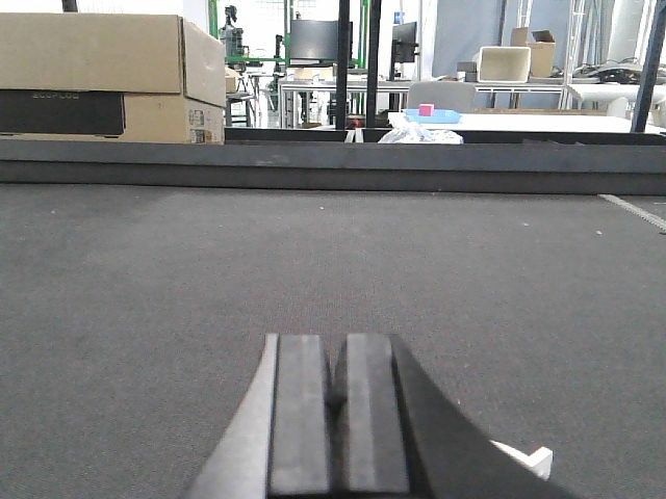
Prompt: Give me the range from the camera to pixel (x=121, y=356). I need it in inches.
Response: 16 in

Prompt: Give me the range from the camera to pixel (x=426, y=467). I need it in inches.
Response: 3 in

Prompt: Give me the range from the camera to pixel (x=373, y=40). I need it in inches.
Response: 70 in

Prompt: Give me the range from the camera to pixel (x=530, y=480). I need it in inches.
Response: 3 in

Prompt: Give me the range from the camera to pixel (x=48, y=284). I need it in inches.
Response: 21 in

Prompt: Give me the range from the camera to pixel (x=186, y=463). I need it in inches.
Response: 12 in

